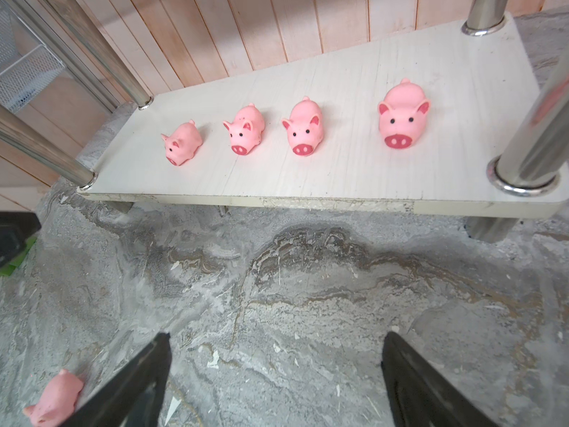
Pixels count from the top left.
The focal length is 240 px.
(1) Tell me if the spot at (467,135) is beyond 270mm from the camera.
Solution: no
(2) the spot at (111,207) vs the spot at (285,301), which is further away
Answer in a sentence.
Solution: Of the spot at (111,207) and the spot at (285,301), the one farther from the camera is the spot at (111,207).
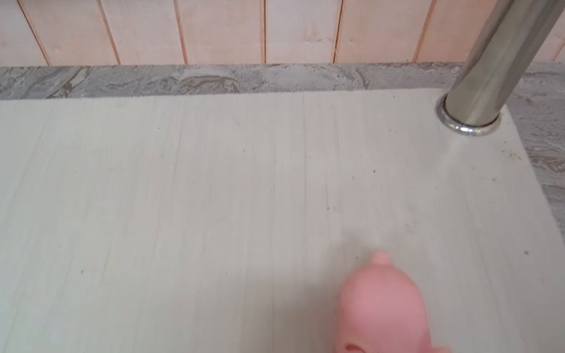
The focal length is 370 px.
(3) Tell me if the spot at (551,166) is beyond 140mm from the camera.
Solution: yes
(4) the spot at (211,41) vs the spot at (261,169), which is further away
Answer in a sentence.
Solution: Of the spot at (211,41) and the spot at (261,169), the one farther from the camera is the spot at (211,41).
